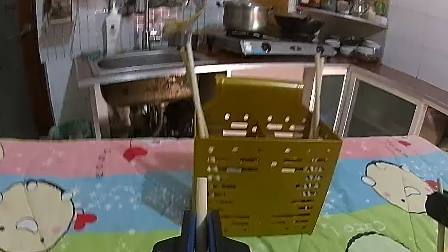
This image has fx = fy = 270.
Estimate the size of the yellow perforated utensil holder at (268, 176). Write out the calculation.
Physical span ≈ 17.9 cm
Opposite edges: (258, 235), (274, 81)
Span in the image = √((274 - 258)² + (235 - 81)²) = 155 px
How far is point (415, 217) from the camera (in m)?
0.31
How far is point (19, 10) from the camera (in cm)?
105.7
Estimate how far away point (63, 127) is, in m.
1.38
